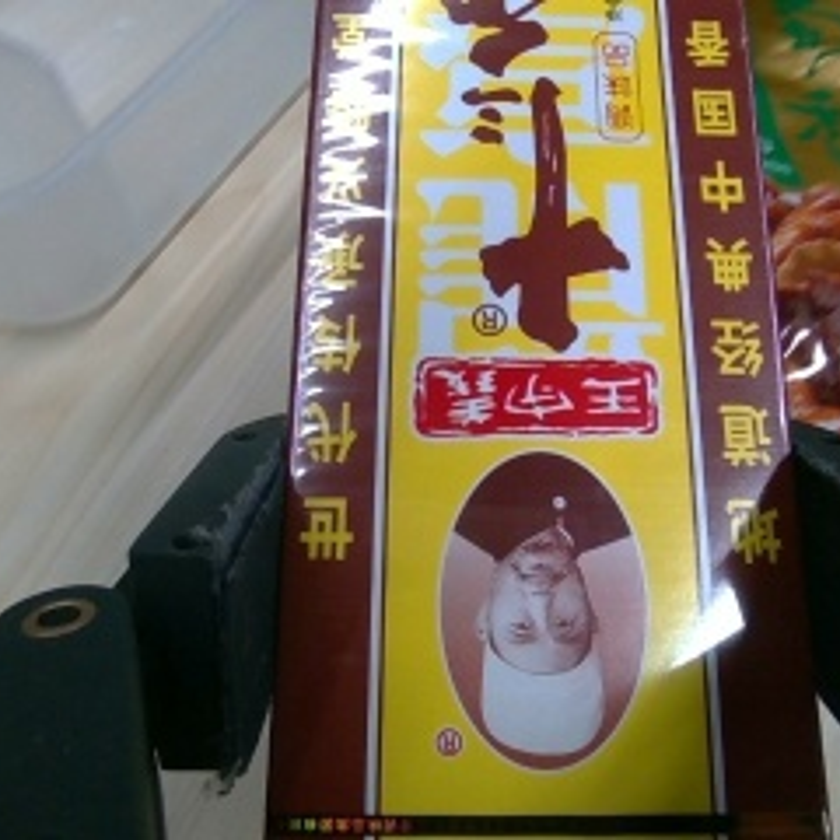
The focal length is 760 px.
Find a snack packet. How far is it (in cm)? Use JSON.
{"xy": [547, 656], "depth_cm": 7.3}
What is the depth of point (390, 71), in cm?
9.2
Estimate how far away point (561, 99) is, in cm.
9.1
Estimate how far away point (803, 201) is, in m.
0.21
